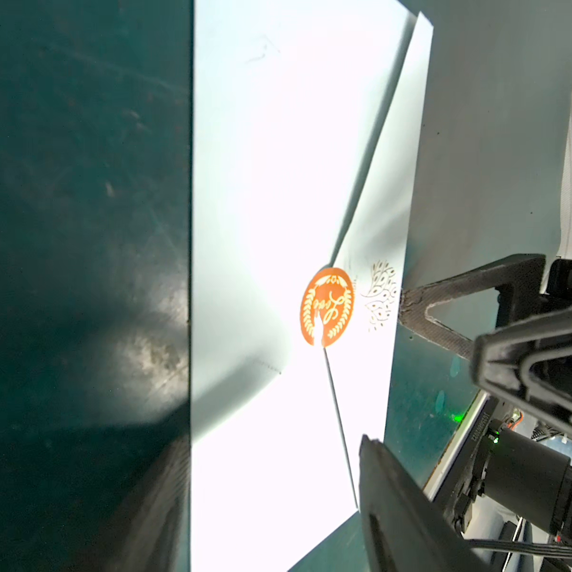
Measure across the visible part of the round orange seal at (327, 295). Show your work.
Physical span ≈ 3.0 cm
Opposite edges: (321, 345), (332, 267)
Span in the image = √((332 − 321)² + (345 − 267)²) = 79 px
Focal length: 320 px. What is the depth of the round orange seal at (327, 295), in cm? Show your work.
Distance = focal length × physical span / span in the image = 320 × 3.0 / 79 = 12.2 cm
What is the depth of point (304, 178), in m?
0.110
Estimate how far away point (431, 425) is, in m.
0.231
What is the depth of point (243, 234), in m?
0.097
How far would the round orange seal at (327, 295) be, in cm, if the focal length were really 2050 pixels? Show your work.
Distance = focal length × physical span / span in the image = 2050 × 3.0 / 79 = 77.8 cm
